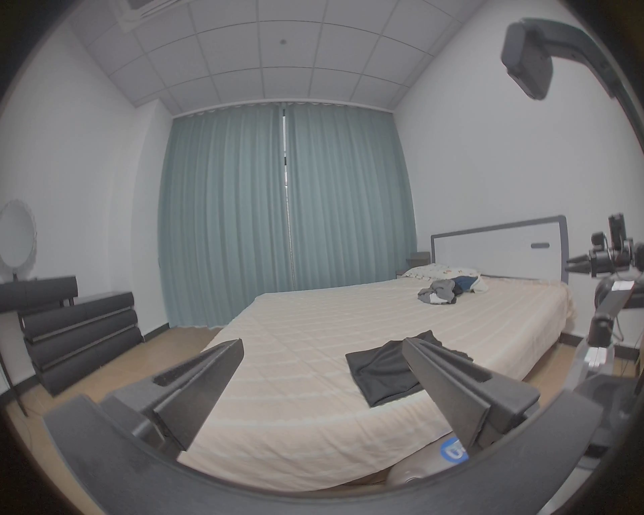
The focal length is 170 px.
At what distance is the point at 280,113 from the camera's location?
6.202 ft

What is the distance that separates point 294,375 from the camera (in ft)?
1.370

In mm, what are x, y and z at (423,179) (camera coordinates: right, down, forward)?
(1307, -1005, 1937)

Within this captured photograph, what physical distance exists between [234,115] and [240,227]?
1617 mm

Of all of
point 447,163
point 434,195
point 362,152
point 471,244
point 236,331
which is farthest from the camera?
point 362,152

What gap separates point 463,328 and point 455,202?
5.087 feet

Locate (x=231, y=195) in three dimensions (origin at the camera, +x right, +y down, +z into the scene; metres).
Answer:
(-1.035, -0.709, 1.796)

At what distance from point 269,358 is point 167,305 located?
6.770ft

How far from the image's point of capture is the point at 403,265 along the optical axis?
2.202 m

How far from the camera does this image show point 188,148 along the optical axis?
1.686m

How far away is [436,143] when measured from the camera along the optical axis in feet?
5.144

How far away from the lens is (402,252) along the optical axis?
2.195 meters

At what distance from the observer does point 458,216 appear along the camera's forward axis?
149.1 centimetres

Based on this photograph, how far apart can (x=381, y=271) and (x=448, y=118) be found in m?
1.951

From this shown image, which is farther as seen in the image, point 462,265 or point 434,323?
point 462,265

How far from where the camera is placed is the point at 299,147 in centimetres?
193.4

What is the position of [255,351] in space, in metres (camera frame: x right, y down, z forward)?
(-0.235, 0.333, 0.553)

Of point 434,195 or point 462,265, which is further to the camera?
point 434,195

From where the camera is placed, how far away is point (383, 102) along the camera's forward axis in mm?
1990

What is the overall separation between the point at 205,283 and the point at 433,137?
123.77 inches

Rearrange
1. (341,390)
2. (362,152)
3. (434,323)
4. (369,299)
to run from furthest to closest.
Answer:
(362,152), (369,299), (434,323), (341,390)

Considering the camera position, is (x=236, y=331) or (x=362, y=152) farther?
(x=362, y=152)

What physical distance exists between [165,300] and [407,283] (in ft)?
8.915
